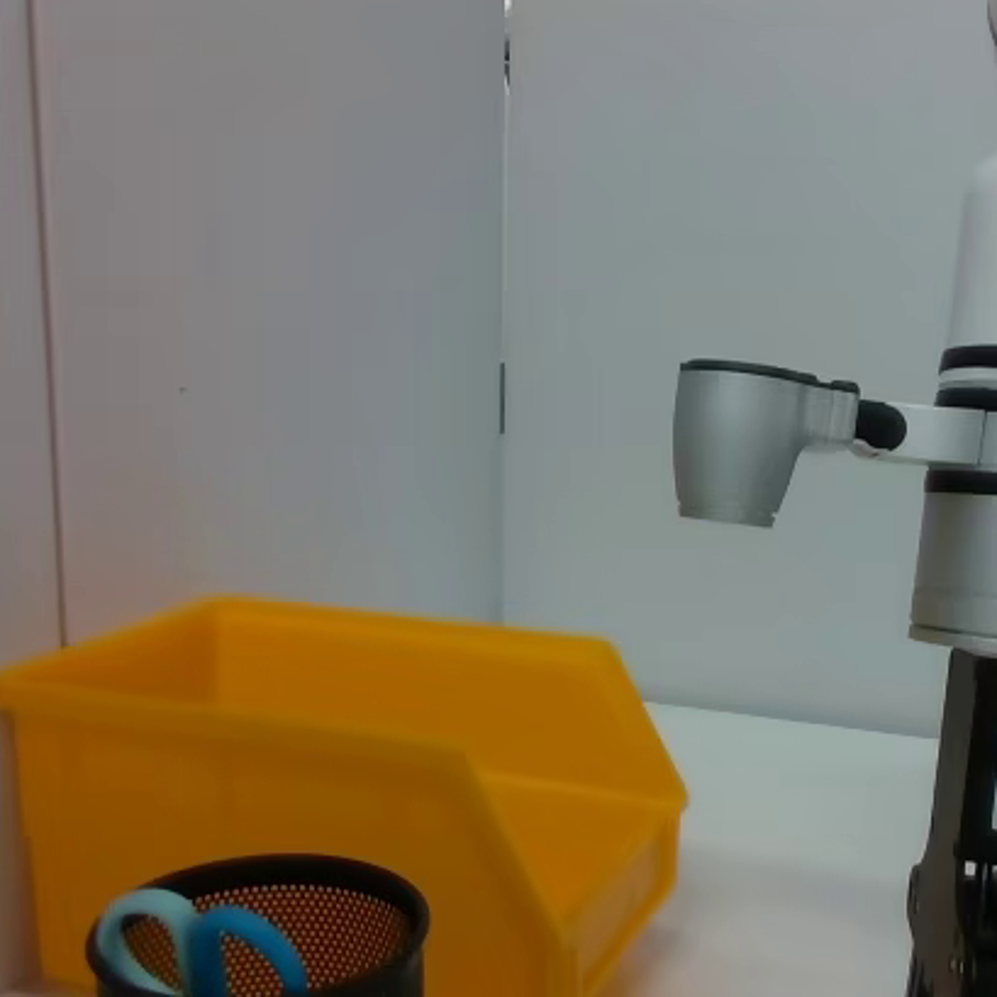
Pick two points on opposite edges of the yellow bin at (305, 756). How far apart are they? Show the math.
Real size ~ 23.9 cm
Edge pixels: (20, 798), (674, 871)
Size in the image = sqrt((674 - 20)**2 + (871 - 798)**2) = 658 px
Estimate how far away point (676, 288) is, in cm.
87.1
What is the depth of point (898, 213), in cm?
82.3
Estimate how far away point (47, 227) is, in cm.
52.6
